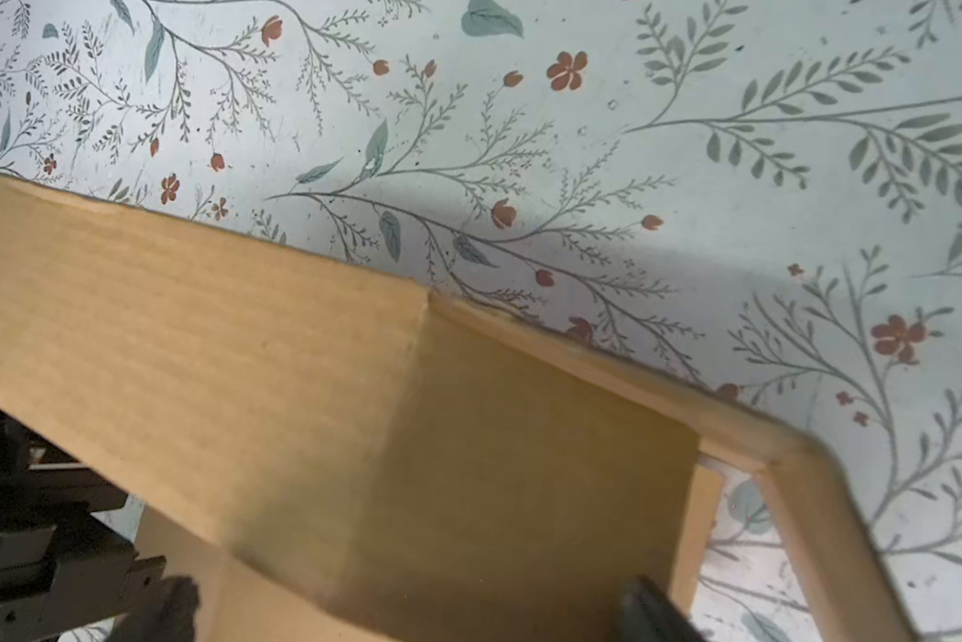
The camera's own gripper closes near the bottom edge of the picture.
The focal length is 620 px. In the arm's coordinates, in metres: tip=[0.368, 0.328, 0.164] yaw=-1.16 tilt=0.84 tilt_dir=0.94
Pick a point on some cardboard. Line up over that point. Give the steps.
Cardboard: at (421, 459)
Where the gripper would land: (397, 611)
Gap right in the image ≈ 0.005 m
Gap up in the image ≈ 0.021 m
Image right, in the arm's axes = (cos(yaw), sin(yaw)) = (cos(-1.16), sin(-1.16)) = (0.399, -0.917)
Image up, in the arm's axes = (-sin(yaw), cos(yaw)) = (0.917, 0.399)
Move = gap right * image right + gap up * image up = 0.005 * (0.399, -0.917) + 0.021 * (0.917, 0.399) = (0.021, 0.004) m
Goal = tip + move = (0.368, 0.328) + (0.021, 0.004) = (0.389, 0.332) m
Length of the move = sqrt(0.021^2 + 0.004^2) = 0.021 m
Lined up before moving (within 0.02 m)? 0.021 >= 0.02, so no
